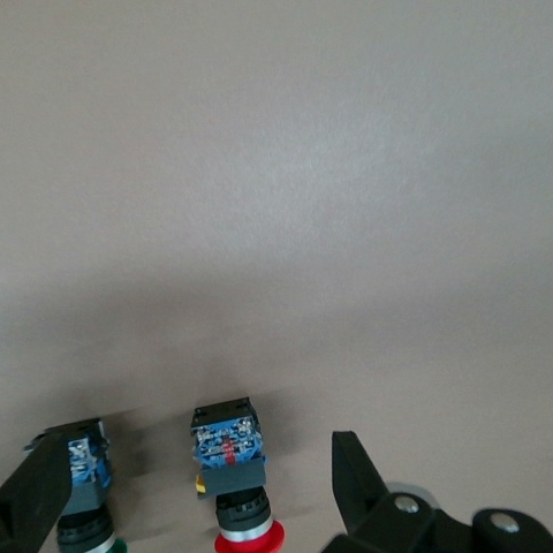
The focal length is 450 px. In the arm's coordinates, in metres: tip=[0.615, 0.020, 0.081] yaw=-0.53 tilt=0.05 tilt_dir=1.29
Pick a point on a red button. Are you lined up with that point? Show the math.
Red button: pixel (230, 476)
Where the gripper would land: (212, 374)
Gap right in the picture ≈ 0.011 m
Gap up in the picture ≈ -0.045 m
Picture right, in the arm's axes = (cos(yaw), sin(yaw)) = (cos(-0.53), sin(-0.53)) = (0.863, -0.506)
Picture up, in the arm's axes = (-sin(yaw), cos(yaw)) = (0.506, 0.863)
Move = gap right × picture right + gap up × picture up = 0.011 × (0.863, -0.506) + (-0.045) × (0.506, 0.863) = (-0.013, -0.044) m
New position = tip + move = (0.615, 0.020) + (-0.013, -0.044) = (0.602, -0.024) m
Length of the move = √((-0.013)² + (-0.044)²) = 0.046 m
Lined up (within 0.02 m)? 0.046 ≥ 0.02, so no
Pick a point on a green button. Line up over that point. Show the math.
Green button: pixel (83, 490)
Where the gripper would land: (212, 374)
Gap right in the picture ≈ -0.066 m
Gap up in the picture ≈ -0.052 m
Picture right, in the arm's axes = (cos(yaw), sin(yaw)) = (cos(-0.53), sin(-0.53)) = (0.863, -0.506)
Picture up, in the arm's axes = (-sin(yaw), cos(yaw)) = (0.506, 0.863)
Move = gap right × picture right + gap up × picture up = -0.066 × (0.863, -0.506) + (-0.052) × (0.506, 0.863) = (-0.083, -0.011) m
New position = tip + move = (0.615, 0.020) + (-0.083, -0.011) = (0.532, 0.009) m
Length of the move = √((-0.083)² + (-0.011)²) = 0.084 m
Lined up before moving (within 0.02 m)? 0.084 ≥ 0.02, so no
